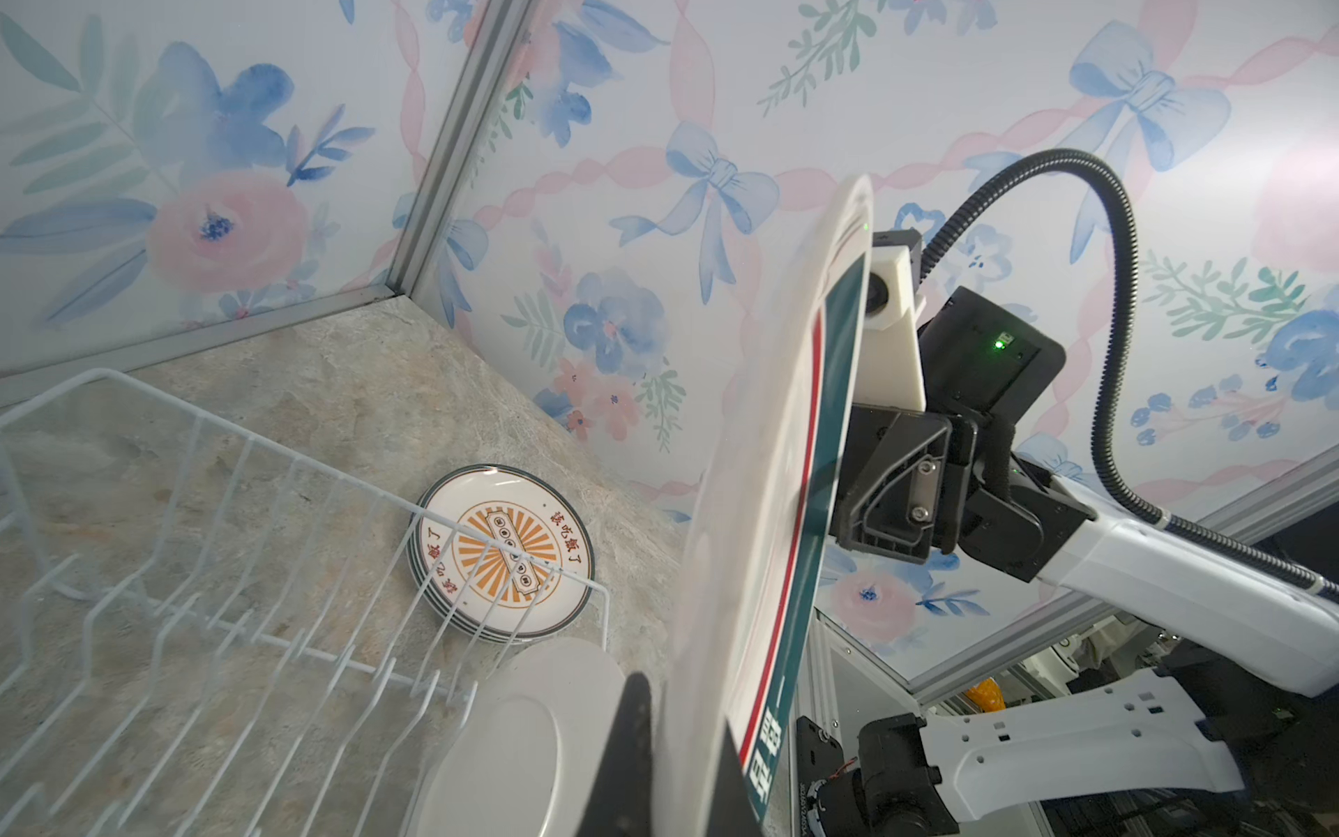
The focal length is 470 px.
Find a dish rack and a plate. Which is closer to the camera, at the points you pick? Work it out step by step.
Dish rack: at (239, 684), depth ≈ 29.3 cm
Plate: at (499, 501), depth ≈ 49.0 cm
Compare the depths: 29.3 < 49.0
Closer to the camera: dish rack
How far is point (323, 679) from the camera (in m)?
0.320
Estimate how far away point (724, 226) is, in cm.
57.1
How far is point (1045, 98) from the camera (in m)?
0.456
